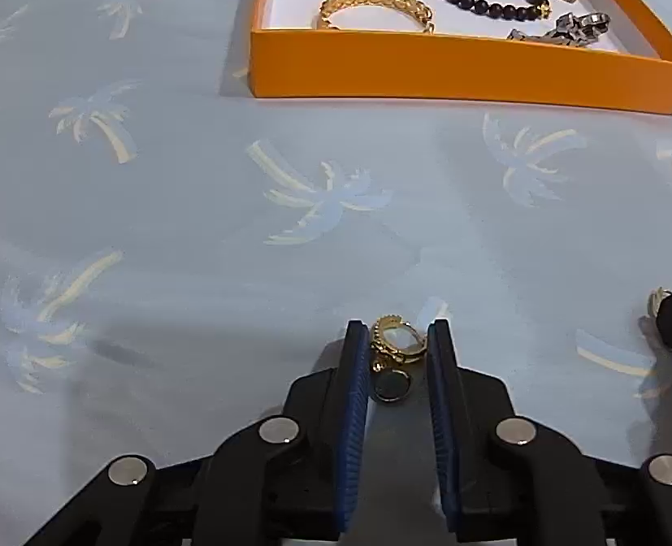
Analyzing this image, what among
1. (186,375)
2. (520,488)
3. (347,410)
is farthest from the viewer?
(186,375)

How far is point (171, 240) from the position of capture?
151 mm

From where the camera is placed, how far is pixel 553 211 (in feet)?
0.54

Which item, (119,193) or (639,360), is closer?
(639,360)

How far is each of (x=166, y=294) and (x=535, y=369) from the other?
10.7 centimetres

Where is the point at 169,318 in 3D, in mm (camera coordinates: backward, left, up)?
(-137, 47, -14)

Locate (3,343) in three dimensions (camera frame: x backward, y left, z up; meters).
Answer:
(-0.127, 0.101, -0.025)

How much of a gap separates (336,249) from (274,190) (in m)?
0.03

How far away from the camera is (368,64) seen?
178 mm

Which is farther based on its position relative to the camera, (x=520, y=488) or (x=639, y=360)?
(x=639, y=360)

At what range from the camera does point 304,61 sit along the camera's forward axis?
175 millimetres

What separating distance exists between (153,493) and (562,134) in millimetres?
192

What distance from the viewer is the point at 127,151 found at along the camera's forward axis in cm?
17.1

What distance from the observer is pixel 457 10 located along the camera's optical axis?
0.784 ft

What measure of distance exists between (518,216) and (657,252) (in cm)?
5.6

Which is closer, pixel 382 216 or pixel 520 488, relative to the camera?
pixel 520 488

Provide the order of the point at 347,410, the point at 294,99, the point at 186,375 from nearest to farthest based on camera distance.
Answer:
the point at 347,410 → the point at 186,375 → the point at 294,99

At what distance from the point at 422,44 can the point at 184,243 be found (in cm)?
11.1

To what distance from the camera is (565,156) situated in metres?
0.18

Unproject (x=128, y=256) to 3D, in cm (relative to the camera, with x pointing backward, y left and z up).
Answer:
(-14.7, 6.5, 0.4)

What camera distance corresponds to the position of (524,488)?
0.07 m

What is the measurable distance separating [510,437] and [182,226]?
4.62 inches

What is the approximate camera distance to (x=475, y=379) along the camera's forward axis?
9.6 centimetres
